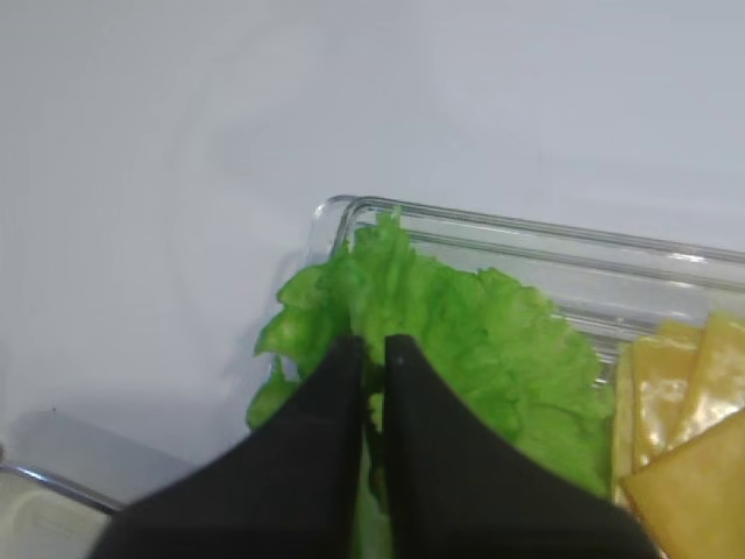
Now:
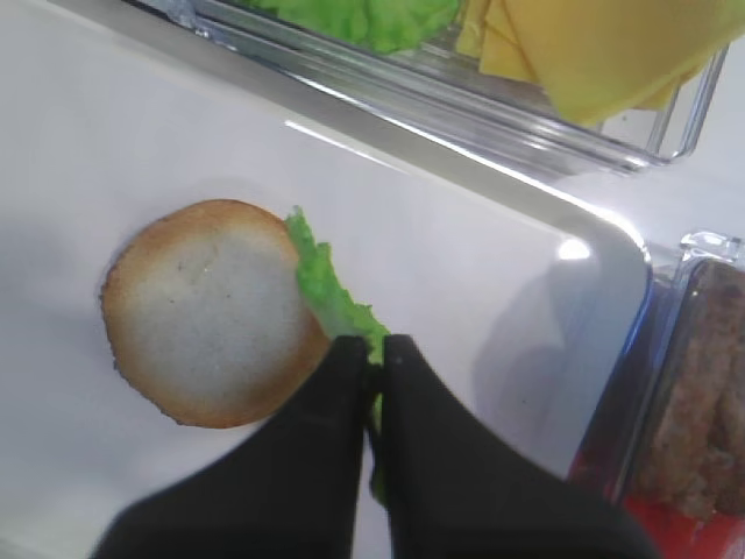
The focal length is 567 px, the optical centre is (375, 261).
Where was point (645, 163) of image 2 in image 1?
out of view
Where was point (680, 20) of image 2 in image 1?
out of view
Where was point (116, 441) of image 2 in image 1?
out of view
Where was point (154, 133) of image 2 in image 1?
out of view
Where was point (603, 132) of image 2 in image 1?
out of view
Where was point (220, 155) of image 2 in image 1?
out of view
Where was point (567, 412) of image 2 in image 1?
out of view
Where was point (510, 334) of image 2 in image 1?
out of view
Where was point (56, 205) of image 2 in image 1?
out of view
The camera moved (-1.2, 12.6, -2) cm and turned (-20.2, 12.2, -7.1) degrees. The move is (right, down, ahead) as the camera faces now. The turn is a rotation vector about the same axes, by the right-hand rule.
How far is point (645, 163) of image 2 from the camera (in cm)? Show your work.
Same point in image 1: out of view, so can't triangulate
Depth by eye ≈ 20.5 cm
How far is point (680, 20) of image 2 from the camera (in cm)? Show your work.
Same point in image 1: out of view, so can't triangulate
Depth by eye ≈ 20.0 cm
